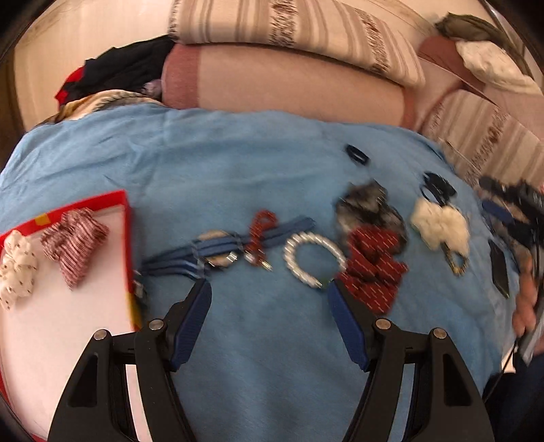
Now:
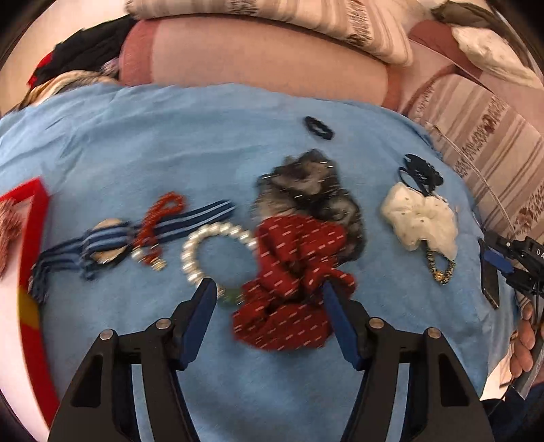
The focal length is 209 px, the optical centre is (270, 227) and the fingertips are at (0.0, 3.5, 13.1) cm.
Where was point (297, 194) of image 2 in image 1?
[364, 212]
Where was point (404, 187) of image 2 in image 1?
[425, 200]
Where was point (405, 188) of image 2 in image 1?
[426, 201]
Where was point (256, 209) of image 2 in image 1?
[337, 223]
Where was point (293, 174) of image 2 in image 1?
[359, 197]
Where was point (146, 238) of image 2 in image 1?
[253, 245]
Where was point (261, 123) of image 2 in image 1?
[313, 151]
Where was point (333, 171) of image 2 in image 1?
[384, 194]
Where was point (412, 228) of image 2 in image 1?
[434, 233]
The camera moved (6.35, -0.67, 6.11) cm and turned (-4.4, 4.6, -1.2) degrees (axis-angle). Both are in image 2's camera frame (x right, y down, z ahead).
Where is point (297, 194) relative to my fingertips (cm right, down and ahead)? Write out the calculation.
In image 1: (364, 212)
Lens distortion: too large to triangulate
Depth ≈ 15.4 cm
Right of the camera = (x − centre x) × depth / focal length = (297 − 270) × 15.4 / 209 = 2.0 cm
Down from the camera = (y − centre y) × depth / focal length = (194 − 227) × 15.4 / 209 = -2.4 cm
Offset = (right, down, depth) − fingertips = (2.0, -2.4, 15.4) − (0.0, 3.5, 13.1) = (2.0, -5.9, 2.3) cm
Between the fingers? no
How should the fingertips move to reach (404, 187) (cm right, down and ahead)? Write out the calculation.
In image 1: (425, 200)
Lens distortion: too large to triangulate
Depth ≈ 23.4 cm
Right of the camera ≈ 17.8 cm
Down from the camera ≈ -5.4 cm
Offset = (right, down, depth) − fingertips = (17.8, -5.4, 23.4) − (0.0, 3.5, 13.1) = (17.8, -8.9, 10.3) cm
Between the fingers? no
